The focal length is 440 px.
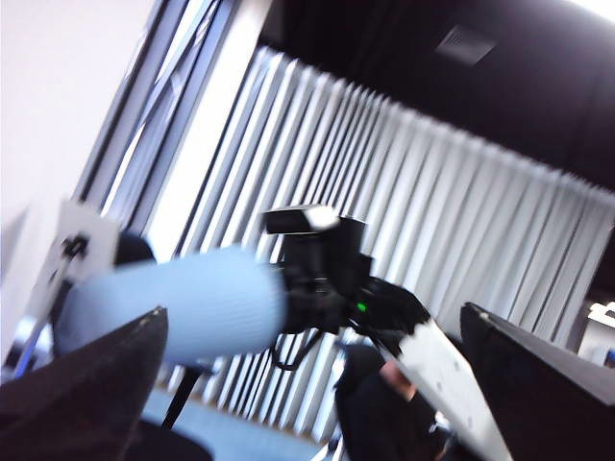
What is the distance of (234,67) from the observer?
9.505 feet

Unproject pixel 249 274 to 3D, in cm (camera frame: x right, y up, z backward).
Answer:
(-6.0, -3.9, -39.7)

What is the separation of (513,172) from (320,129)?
1534 millimetres

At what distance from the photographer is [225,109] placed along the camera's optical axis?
2.91 meters

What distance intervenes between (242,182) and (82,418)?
322.9cm

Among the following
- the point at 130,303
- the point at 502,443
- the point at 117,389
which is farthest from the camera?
the point at 502,443

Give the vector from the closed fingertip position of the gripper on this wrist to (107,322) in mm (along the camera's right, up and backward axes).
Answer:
(-161, -44, -208)

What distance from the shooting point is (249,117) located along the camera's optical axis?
10.666 ft

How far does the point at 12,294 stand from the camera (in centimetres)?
132.4

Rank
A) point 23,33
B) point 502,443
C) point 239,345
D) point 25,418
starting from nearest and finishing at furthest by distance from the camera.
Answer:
point 25,418, point 239,345, point 502,443, point 23,33

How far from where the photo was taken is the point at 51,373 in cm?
9.0

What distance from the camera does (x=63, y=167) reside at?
132.3 cm

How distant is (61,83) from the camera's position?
1.15 m

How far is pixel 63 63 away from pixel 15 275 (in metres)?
0.64

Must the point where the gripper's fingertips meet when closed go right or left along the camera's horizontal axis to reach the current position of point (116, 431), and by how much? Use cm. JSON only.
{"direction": "left", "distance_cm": 4.7}

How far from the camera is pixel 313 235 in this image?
437 millimetres

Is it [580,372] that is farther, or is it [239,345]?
[239,345]

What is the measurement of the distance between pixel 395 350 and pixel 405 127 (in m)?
3.09

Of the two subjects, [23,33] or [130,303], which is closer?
[130,303]

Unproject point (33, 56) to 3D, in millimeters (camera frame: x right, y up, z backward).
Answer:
(-653, 407, -1012)

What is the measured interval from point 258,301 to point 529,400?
30.5 cm

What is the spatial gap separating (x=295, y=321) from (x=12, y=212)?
1114mm

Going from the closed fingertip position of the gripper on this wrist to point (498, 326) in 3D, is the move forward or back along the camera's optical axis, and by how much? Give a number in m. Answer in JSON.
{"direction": "back", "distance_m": 0.020}

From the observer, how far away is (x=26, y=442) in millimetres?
76

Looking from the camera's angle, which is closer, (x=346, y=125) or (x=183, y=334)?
(x=183, y=334)

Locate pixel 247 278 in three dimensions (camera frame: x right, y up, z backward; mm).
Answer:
(-61, -42, -394)

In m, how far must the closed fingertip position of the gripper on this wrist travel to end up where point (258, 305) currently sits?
0.26
